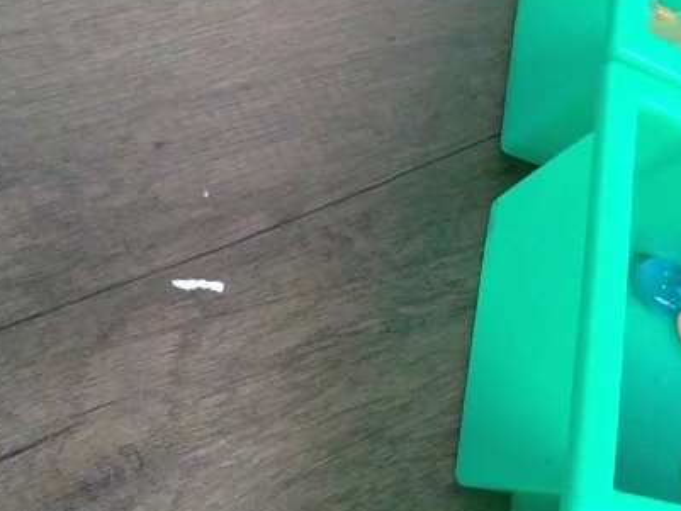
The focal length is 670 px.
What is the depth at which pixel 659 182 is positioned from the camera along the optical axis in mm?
207

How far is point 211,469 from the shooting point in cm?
19.1

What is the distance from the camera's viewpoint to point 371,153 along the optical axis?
0.770 ft

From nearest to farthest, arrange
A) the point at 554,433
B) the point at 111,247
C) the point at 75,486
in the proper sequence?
the point at 554,433
the point at 75,486
the point at 111,247

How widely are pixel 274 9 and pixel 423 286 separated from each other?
0.108 meters

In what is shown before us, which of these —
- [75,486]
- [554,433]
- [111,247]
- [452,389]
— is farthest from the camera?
[452,389]

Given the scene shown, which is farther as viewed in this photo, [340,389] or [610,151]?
[340,389]

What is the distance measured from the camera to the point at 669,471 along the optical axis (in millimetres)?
233

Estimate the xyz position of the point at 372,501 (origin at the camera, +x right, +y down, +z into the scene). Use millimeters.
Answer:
(10, 77, 202)

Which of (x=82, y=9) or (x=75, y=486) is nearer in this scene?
(x=75, y=486)

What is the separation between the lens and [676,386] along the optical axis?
0.245 metres

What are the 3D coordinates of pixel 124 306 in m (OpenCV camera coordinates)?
(-0.062, 0.015, 0.197)

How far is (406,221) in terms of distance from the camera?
0.761 ft

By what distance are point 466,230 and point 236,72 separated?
0.309 ft

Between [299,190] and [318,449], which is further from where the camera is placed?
[299,190]

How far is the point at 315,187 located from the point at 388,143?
0.033 m

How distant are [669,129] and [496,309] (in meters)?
0.073

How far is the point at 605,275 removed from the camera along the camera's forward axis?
154 millimetres

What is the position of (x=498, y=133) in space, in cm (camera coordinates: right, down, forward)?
(6.0, -4.6, 25.4)

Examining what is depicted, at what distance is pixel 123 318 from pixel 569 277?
12.5cm

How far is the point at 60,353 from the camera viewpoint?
18.8 centimetres

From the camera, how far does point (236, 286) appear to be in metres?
0.208

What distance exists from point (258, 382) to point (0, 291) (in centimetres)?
7.4
